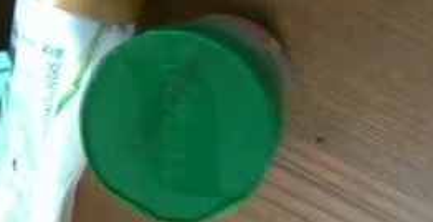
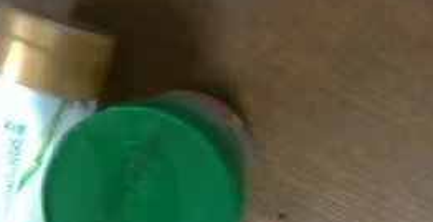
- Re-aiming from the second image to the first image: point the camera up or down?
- down
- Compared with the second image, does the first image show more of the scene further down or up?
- down
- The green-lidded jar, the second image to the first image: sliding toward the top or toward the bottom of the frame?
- toward the top
